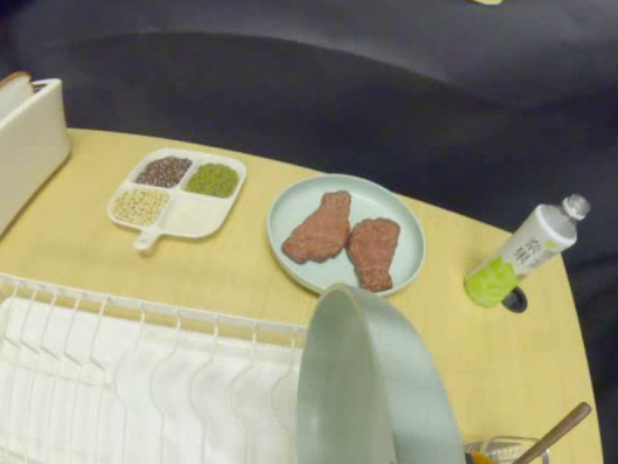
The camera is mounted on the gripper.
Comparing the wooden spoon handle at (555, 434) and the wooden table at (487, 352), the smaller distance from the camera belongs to the wooden spoon handle.
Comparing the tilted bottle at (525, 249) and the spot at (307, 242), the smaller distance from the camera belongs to the tilted bottle at (525, 249).
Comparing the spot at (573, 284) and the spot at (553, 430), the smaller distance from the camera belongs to the spot at (553, 430).
